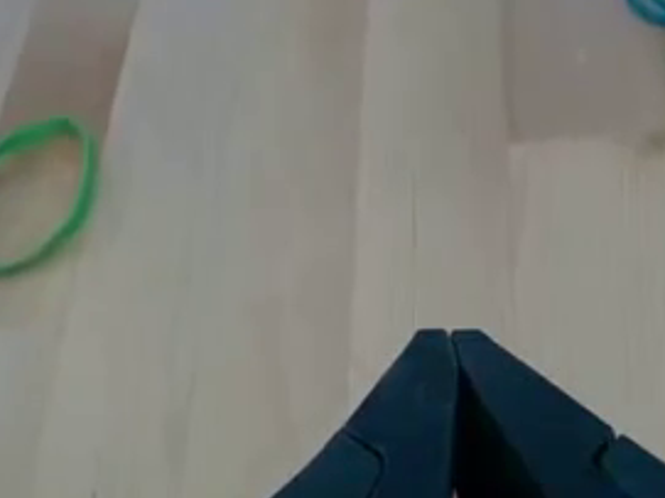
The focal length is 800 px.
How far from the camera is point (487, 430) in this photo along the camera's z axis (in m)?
0.081

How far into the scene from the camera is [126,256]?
0.258 m

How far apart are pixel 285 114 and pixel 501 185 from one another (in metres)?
0.078

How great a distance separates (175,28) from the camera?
30.0 cm

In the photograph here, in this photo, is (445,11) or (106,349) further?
(445,11)

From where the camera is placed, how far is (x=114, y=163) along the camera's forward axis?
0.277m

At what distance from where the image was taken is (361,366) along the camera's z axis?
0.732ft

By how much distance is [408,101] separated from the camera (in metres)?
0.259

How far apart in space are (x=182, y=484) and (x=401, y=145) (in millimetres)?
120

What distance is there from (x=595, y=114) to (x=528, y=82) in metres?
0.024

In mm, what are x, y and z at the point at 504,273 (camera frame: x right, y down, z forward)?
(49, 7, 225)

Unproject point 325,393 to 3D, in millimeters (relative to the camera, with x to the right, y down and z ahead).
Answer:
(-2, 40, 222)

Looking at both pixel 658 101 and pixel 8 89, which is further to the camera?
pixel 8 89

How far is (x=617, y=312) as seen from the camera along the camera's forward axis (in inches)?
8.36

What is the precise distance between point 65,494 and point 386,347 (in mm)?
100

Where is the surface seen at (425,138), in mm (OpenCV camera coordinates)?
(30, -35, 251)

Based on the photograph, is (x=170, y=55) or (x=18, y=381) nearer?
(x=18, y=381)

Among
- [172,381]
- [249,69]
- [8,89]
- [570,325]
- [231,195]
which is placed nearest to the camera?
[570,325]

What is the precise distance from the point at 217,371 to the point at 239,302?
22 mm

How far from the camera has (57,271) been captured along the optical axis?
10.32 inches

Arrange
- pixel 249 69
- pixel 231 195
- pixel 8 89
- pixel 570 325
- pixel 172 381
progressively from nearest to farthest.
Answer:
1. pixel 570 325
2. pixel 172 381
3. pixel 231 195
4. pixel 249 69
5. pixel 8 89

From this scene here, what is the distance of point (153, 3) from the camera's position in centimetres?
30.9

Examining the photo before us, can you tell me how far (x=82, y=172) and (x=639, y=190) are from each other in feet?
0.600
